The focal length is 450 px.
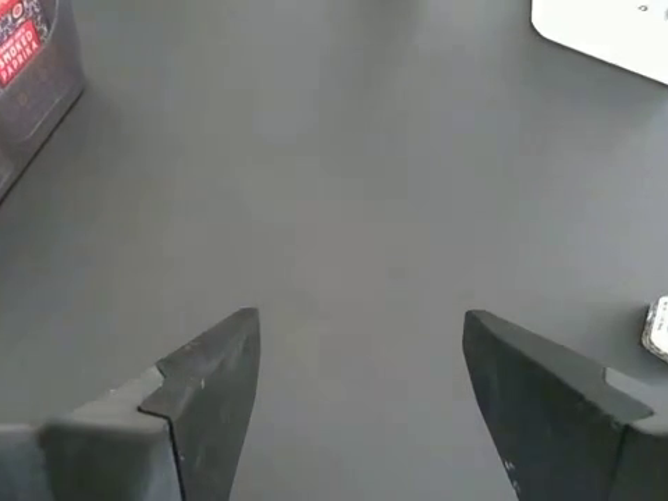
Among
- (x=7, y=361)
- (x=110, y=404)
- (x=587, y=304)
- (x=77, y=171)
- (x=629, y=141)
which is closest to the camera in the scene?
(x=110, y=404)

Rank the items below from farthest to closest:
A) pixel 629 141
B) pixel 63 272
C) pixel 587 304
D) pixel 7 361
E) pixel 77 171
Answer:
pixel 629 141 > pixel 587 304 > pixel 77 171 > pixel 63 272 > pixel 7 361

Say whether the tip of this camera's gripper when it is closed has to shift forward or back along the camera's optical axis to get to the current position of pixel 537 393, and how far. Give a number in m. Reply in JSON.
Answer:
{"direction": "back", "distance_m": 0.034}

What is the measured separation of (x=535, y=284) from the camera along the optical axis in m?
0.326

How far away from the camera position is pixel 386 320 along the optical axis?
0.286 meters

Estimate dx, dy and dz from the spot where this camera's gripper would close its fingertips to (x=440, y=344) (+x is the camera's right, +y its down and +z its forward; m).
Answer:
(0.060, 0.040, 0.178)

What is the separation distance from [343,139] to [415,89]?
3.66 inches

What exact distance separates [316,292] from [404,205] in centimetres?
9.7

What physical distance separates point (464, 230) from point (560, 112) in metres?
0.181

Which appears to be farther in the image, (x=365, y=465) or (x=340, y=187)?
(x=340, y=187)

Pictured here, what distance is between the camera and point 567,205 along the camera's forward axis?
36.9 centimetres

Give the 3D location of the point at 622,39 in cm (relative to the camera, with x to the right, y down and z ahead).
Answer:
(28.4, -20.8, 45.2)

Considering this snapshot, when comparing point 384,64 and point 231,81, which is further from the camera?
point 384,64

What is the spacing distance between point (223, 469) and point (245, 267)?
20.2cm

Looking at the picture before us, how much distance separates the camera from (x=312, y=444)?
243 mm

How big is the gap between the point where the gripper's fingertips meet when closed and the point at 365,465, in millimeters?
167

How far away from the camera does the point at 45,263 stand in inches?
9.90

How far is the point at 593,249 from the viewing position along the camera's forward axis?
354 millimetres

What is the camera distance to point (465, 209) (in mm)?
341

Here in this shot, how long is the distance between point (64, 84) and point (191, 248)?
5.27 inches

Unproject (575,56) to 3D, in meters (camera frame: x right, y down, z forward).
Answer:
(0.245, -0.197, 0.465)

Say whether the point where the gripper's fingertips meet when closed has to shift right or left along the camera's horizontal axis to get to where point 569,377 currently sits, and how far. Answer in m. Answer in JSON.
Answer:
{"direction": "right", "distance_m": 0.030}

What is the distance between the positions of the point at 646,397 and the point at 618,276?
1.080ft

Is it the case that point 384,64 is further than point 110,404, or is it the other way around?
point 384,64

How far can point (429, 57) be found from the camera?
0.411 meters

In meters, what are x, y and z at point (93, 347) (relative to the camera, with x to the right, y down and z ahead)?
(-0.129, 0.052, 0.238)

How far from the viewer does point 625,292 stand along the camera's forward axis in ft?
1.122
